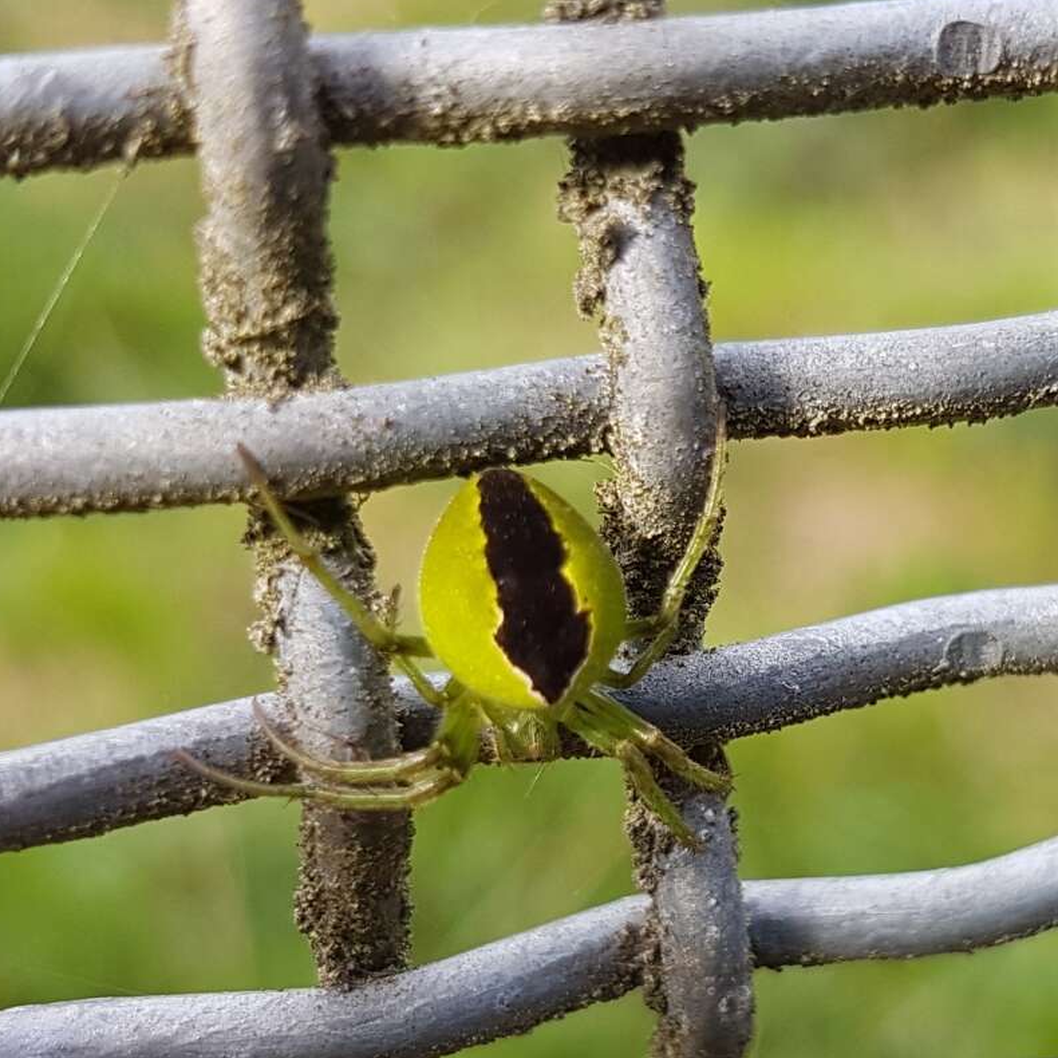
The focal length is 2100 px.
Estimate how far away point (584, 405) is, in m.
0.054
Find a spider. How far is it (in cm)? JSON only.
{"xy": [498, 651], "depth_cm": 6.1}
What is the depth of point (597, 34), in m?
0.050
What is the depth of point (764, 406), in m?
0.055
